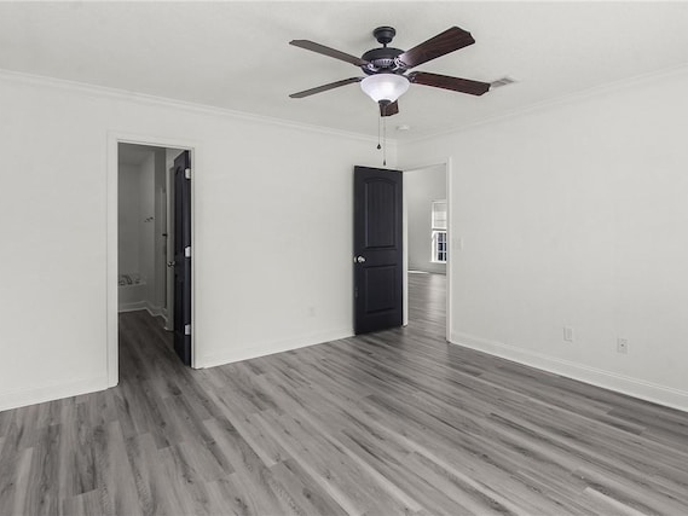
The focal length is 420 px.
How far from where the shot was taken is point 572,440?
2.62m

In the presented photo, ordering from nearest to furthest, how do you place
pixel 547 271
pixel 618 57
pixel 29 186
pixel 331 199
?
pixel 618 57 < pixel 29 186 < pixel 547 271 < pixel 331 199

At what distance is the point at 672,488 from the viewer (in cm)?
212

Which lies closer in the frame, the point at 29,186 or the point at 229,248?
the point at 29,186

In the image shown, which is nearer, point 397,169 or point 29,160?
point 29,160

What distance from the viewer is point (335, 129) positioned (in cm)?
492

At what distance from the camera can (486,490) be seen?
2.15m

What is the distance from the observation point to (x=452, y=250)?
15.9 ft

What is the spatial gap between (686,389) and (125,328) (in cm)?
611

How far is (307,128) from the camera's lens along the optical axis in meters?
4.73

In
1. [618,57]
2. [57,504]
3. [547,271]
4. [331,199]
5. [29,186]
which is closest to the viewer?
[57,504]

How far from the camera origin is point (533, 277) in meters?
4.04

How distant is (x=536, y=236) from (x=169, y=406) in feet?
11.6

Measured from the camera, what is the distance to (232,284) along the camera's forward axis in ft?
14.2

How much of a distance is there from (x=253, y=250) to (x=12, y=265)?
1948 mm

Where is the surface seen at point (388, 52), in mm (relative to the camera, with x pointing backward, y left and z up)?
(-2285, -246, 1121)

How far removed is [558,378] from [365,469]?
2.24 metres

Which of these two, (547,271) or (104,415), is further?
(547,271)

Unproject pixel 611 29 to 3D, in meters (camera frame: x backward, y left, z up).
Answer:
(-2.40, -1.56, 1.33)

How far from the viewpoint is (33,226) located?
3313mm

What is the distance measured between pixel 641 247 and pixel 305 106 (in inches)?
124

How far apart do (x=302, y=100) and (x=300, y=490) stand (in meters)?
3.13

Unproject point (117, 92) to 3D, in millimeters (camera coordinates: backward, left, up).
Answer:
(-3568, 1874, 1377)
